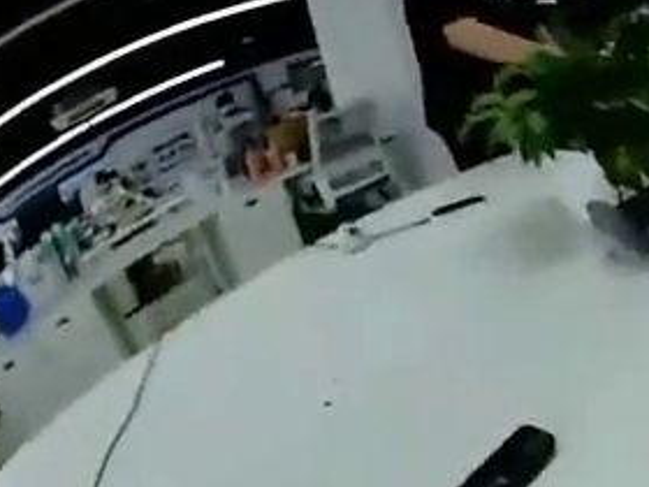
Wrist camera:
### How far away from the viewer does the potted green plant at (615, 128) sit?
about 57 cm

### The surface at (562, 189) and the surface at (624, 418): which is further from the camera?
the surface at (562, 189)

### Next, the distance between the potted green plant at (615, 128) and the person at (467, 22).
about 83 cm

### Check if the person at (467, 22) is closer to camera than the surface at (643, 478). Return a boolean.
false

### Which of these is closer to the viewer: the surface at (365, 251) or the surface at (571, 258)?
the surface at (571, 258)

